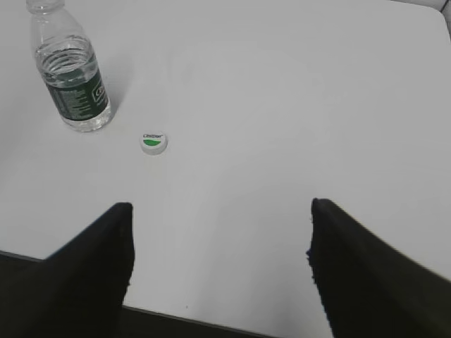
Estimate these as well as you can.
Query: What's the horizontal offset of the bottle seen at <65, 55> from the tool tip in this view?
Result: 152 mm left.
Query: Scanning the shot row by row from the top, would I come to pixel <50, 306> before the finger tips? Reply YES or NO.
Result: NO.
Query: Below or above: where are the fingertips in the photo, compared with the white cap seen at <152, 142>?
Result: Below.
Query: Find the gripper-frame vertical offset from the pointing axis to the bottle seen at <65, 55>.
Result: 21 mm up.
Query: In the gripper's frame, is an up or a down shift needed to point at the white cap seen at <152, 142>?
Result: Down.
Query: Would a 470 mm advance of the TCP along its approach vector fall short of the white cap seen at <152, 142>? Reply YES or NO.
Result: NO.
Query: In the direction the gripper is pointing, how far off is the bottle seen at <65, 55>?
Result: About 260 mm.
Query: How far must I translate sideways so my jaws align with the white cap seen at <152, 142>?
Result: 80 mm left.
